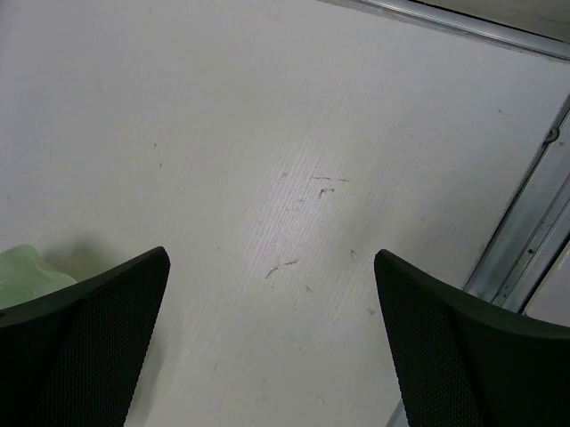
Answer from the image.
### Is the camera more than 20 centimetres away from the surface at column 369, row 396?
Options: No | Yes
Yes

